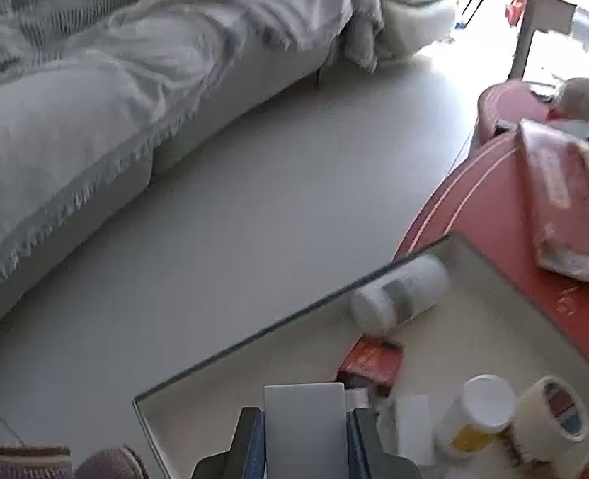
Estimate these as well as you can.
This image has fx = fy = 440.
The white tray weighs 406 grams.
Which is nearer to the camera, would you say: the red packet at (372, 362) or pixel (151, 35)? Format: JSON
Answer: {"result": "red packet at (372, 362)"}
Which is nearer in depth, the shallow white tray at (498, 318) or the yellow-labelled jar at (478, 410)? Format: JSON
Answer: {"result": "yellow-labelled jar"}
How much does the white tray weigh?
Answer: 406 grams
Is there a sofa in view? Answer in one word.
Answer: Yes
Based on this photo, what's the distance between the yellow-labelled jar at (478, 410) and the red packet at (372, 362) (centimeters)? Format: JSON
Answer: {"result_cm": 7.6}
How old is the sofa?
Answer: Can't tell from the photo
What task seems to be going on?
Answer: Handling small items at a tray
